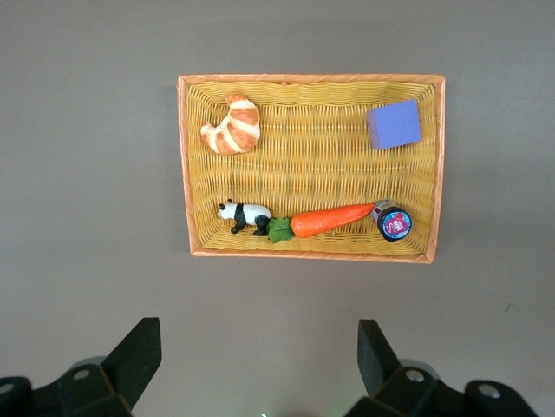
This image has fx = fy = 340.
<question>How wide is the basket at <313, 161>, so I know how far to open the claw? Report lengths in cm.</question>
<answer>Maybe 27.7 cm.</answer>
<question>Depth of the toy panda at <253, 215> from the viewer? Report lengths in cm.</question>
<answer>Looks like 56.3 cm.</answer>
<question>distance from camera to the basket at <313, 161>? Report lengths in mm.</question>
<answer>About 571 mm.</answer>
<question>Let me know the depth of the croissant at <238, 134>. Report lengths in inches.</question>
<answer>Depth: 20.5 in.</answer>
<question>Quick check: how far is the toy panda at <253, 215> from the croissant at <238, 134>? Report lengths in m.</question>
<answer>roughly 0.134 m</answer>
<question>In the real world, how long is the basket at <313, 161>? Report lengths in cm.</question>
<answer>Maybe 39.6 cm.</answer>
